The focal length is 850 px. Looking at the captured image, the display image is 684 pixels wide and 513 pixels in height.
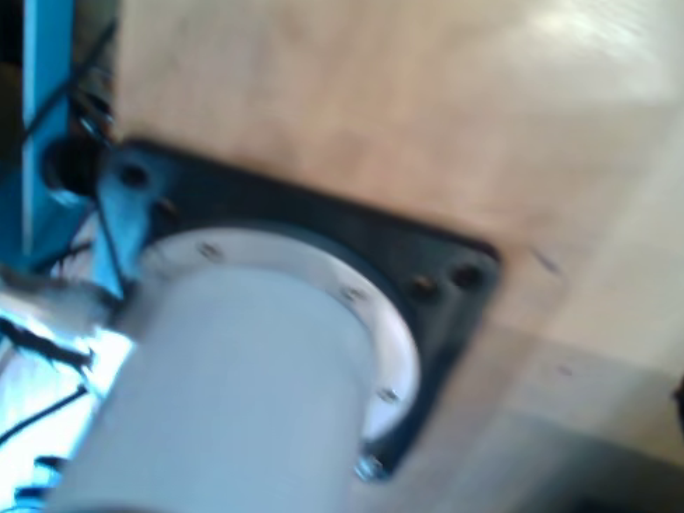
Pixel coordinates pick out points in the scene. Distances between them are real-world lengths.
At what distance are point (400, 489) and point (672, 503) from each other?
0.371 feet

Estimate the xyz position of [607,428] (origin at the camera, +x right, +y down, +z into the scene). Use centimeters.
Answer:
(10.4, 6.7, 34.1)

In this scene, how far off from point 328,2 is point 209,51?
0.138 feet

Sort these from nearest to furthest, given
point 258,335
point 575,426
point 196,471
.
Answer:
1. point 196,471
2. point 258,335
3. point 575,426

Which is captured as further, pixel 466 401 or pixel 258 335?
pixel 466 401

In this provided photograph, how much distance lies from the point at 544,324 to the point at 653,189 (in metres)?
0.066

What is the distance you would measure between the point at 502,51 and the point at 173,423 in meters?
0.144

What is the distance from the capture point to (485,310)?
1.024 ft

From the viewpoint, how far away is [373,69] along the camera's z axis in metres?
0.263

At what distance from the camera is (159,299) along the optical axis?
295 mm

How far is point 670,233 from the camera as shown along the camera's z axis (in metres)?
0.281

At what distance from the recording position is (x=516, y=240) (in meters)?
0.293

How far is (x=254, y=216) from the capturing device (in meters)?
0.296

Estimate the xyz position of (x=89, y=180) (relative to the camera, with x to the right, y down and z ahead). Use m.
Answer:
(-0.092, -0.028, 0.307)

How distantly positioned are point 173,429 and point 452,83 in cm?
13.2

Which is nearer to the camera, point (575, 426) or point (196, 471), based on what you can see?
point (196, 471)

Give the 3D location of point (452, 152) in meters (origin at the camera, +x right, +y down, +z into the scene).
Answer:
(0.035, -0.033, 0.276)

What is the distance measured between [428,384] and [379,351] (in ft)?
0.101

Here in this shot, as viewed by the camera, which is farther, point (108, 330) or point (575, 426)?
point (575, 426)

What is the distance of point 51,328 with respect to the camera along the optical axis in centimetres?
30.3

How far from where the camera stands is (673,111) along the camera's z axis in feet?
0.839

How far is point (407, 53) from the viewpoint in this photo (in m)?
0.258

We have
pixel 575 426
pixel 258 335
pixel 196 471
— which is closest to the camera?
pixel 196 471
